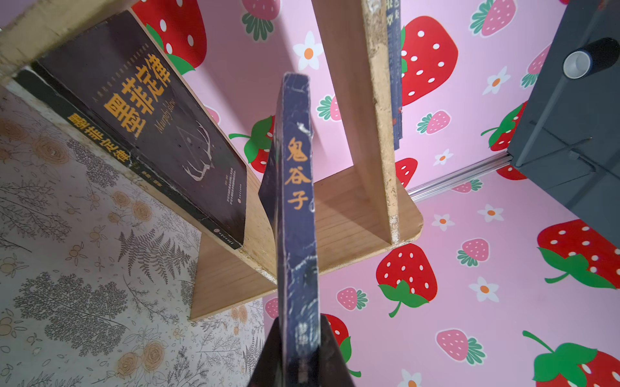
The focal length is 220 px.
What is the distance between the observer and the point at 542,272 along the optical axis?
556 mm

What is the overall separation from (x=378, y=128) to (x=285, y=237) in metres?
0.166

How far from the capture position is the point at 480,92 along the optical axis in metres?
0.563

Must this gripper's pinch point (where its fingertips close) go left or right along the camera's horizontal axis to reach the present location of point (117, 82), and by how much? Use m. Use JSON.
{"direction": "left", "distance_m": 0.143}

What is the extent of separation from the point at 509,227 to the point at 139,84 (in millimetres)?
894

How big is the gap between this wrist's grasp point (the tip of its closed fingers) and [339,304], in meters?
0.670

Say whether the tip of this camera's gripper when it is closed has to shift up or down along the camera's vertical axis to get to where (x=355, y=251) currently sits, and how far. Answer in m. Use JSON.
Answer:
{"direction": "down", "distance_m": 0.028}

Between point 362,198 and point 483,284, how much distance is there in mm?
458

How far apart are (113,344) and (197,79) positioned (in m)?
0.438

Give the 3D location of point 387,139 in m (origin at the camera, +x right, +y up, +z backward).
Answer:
(0.085, 0.059, -0.214)

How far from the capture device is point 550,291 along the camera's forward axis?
531mm

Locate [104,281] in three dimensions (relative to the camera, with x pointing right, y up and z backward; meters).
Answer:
(-0.292, -0.107, -0.323)

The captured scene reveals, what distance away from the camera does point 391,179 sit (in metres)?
0.253

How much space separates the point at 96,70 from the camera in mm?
155

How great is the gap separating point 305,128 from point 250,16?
1.343ft

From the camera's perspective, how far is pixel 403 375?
552mm

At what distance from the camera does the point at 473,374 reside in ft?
1.659

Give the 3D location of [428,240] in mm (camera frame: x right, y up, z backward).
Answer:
(415, -113, -705)

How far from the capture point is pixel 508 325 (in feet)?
1.730

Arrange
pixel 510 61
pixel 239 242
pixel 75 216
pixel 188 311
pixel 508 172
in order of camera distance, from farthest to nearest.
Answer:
pixel 508 172
pixel 510 61
pixel 188 311
pixel 75 216
pixel 239 242

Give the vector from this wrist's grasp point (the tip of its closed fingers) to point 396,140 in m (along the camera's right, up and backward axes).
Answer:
(0.099, 0.112, -0.129)

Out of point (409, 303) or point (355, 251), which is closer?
point (355, 251)

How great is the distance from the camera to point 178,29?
37.1 cm

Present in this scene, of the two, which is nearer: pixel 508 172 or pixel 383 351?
pixel 383 351

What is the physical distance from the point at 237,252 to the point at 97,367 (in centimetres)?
22.6

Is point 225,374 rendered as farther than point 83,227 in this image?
Yes

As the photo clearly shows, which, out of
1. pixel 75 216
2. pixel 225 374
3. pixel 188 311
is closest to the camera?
pixel 75 216
